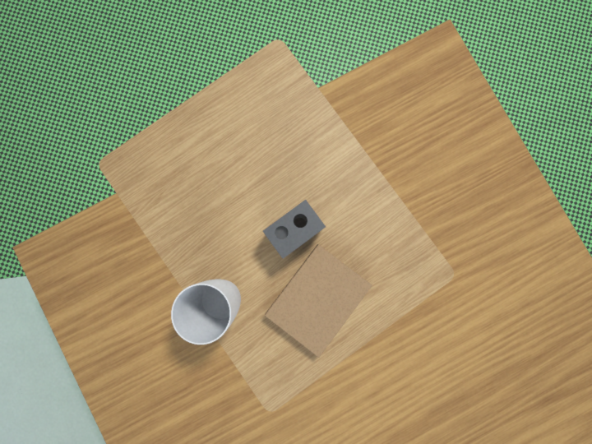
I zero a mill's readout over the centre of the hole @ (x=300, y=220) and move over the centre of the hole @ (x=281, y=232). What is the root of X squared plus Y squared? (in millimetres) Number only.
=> 28
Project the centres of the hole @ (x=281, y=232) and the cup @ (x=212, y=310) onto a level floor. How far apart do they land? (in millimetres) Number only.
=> 127
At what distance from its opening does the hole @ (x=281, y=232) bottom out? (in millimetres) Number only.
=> 8
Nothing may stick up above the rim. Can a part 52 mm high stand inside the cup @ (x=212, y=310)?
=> yes
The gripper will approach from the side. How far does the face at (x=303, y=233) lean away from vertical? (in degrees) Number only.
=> 90
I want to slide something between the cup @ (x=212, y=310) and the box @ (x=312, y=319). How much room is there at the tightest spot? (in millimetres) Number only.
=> 35
